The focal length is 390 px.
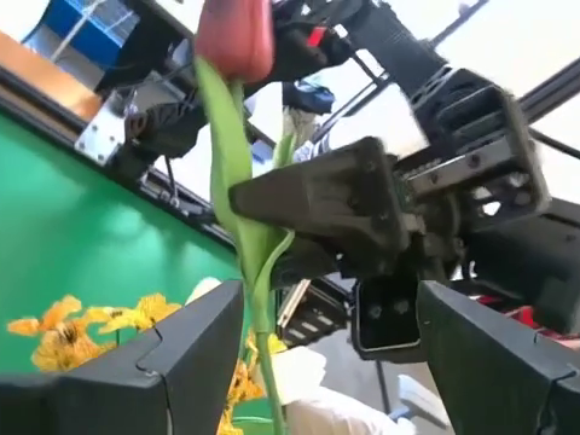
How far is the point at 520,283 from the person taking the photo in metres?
0.223

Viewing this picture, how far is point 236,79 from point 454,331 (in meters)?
0.150

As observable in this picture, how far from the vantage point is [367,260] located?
0.632 feet

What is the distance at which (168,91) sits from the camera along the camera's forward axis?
2.338 feet

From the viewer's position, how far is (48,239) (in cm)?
49.9

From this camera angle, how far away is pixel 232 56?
0.590 ft

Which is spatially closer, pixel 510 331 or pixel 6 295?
pixel 510 331

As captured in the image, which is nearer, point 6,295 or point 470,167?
point 470,167

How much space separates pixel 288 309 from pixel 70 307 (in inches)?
22.50

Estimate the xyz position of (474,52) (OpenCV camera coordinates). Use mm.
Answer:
(1427, -1276, 2999)

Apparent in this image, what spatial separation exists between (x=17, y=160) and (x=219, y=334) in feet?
1.901

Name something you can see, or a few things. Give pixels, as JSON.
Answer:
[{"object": "dark-red bud", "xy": [236, 34]}]

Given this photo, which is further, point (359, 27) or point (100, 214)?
point (100, 214)

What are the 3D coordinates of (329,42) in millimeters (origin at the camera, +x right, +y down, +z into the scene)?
(43, -192, 429)

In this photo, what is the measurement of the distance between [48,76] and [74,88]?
3.9 centimetres

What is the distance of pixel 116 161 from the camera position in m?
0.619

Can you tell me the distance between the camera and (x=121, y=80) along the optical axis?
0.763 m

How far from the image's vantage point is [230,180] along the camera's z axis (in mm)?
163
